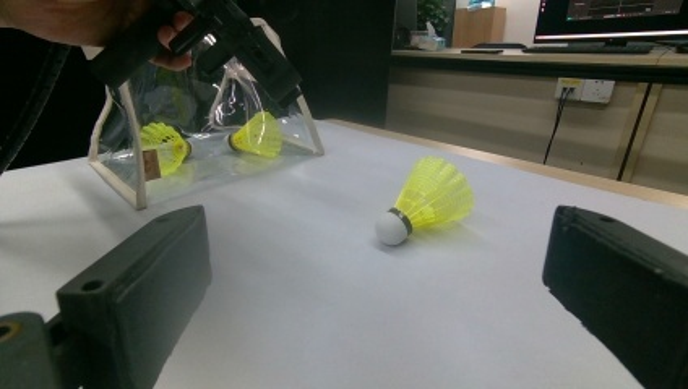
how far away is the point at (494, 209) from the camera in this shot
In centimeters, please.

Its depth is about 34.3 centimeters.

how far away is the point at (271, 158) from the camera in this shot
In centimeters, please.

Its depth is about 49.2 centimeters.

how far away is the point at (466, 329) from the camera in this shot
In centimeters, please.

Its depth is about 20.6 centimeters.

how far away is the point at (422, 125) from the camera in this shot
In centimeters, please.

Its depth is about 156.6 centimeters.

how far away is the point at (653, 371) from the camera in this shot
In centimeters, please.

Its depth is about 6.1 centimeters.

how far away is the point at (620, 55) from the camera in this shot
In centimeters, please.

Its depth is about 102.2 centimeters.

